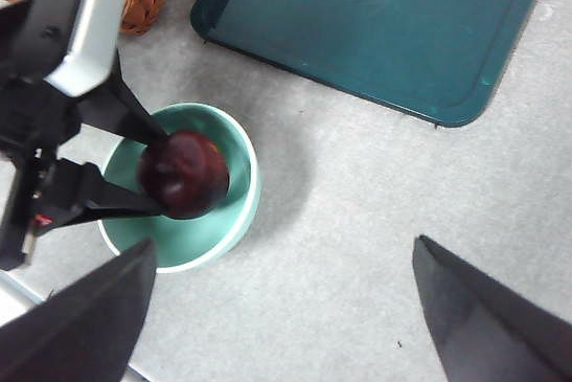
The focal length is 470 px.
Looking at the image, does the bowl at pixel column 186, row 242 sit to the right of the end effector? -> No
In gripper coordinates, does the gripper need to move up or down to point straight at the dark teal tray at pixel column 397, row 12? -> Up
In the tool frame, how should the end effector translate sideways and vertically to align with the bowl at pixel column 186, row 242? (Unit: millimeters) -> Left 73 mm, down 125 mm
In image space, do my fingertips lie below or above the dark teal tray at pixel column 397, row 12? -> Below
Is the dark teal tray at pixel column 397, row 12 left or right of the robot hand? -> Right
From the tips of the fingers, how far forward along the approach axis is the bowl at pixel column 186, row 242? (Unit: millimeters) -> 193 mm
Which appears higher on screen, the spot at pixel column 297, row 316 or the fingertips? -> The fingertips
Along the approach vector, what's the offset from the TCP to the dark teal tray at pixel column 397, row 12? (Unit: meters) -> 0.285 m
